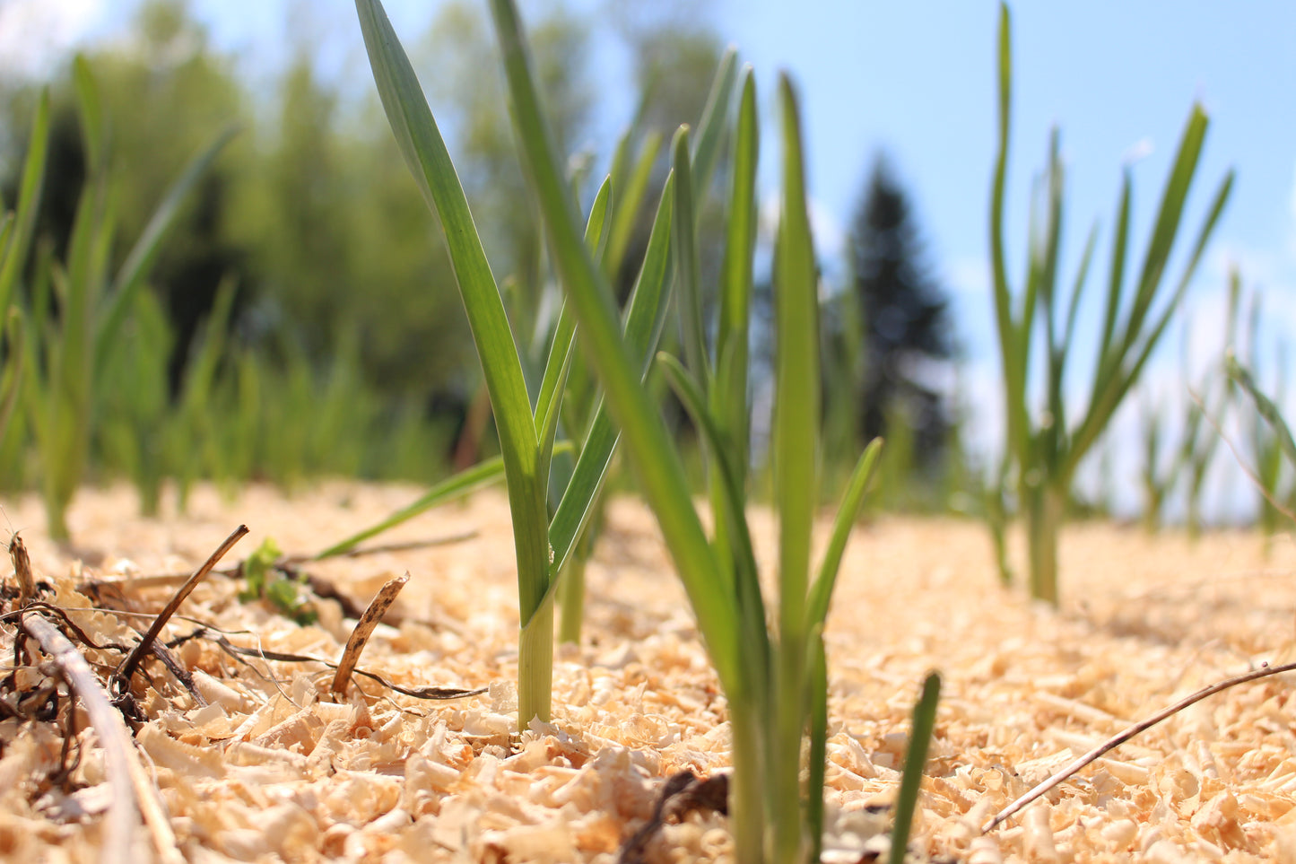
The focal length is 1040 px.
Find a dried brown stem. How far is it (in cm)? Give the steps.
Position in the image: (332, 666)
Edge pixels: (200, 634), (485, 692)
Size in the image = √((485 − 200)² + (692 − 634)²) = 291 px
Real size ≈ 8.5 cm
Depth = focal length × real size ÷ size in the image = 1040 × 8.5 ÷ 291 = 30.4 cm
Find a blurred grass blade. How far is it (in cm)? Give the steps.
Position in the image: (727, 486)
Edge pixels: (673, 357), (756, 660)
Size in the image = √((756 − 673)² + (660 − 357)²) = 314 px
Real size ≈ 6.7 cm
Depth = focal length × real size ÷ size in the image = 1040 × 6.7 ÷ 314 = 22.2 cm
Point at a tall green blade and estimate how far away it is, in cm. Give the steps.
Position in the image: (602, 423)
Edge pixels: (555, 571), (672, 174)
Size in the image = √((672 − 555)² + (571 − 174)²) = 414 px
Real size ≈ 11.6 cm
Depth = focal length × real size ÷ size in the image = 1040 × 11.6 ÷ 414 = 29.1 cm
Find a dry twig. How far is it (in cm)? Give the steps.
Position in the image: (170, 611)
Edge pixels: (114, 685), (240, 526)
Size in the image = √((240 − 114)² + (685 − 526)²) = 203 px
Real size ≈ 5.3 cm
Depth = focal length × real size ÷ size in the image = 1040 × 5.3 ÷ 203 = 27.2 cm
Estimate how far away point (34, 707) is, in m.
0.242
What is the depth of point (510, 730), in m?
0.284
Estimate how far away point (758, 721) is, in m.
0.223
